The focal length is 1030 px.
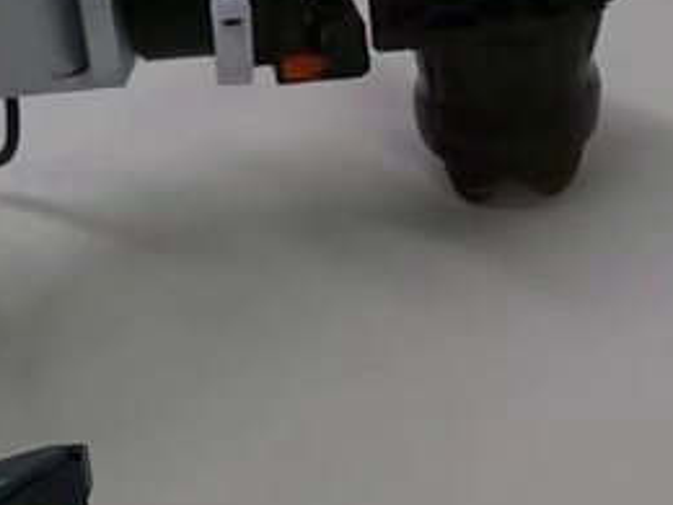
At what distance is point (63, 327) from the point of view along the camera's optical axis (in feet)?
1.128

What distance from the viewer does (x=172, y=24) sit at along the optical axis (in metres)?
0.311

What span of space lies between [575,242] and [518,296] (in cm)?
3.1

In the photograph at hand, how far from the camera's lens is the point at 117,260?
36.8 centimetres

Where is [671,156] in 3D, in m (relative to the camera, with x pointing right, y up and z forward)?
(0.117, 0.032, 0.362)

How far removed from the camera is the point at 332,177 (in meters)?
0.384

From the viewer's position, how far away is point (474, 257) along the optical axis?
336mm

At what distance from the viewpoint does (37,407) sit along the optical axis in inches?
12.39

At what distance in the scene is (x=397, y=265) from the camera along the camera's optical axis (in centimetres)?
33.9

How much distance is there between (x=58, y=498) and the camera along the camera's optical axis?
93 millimetres

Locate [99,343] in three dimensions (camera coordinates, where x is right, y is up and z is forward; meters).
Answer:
(-0.078, -0.030, 0.334)

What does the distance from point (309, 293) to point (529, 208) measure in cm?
8.1

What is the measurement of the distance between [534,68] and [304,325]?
105mm

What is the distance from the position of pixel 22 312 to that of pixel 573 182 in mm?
197

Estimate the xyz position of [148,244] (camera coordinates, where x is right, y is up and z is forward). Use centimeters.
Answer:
(-6.8, 0.2, 37.2)

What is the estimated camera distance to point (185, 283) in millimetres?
350
